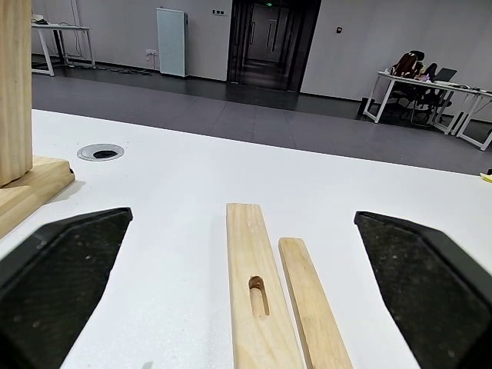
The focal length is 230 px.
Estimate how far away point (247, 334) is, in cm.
13.4
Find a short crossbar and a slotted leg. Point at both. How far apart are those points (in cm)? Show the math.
Short crossbar: at (310, 304), depth: about 16.4 cm
Slotted leg: at (252, 300), depth: about 15.8 cm
Gap in the image plane: about 4.2 cm
Depth gap = 16.4 - 15.8 = 0.6 cm
Total distance = sqrt(gap in the image plane^2 + depth gap^2) = sqrt(4.2^2 + 0.6^2) = 4.2 cm
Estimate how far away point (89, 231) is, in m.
0.071
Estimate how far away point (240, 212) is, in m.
0.228
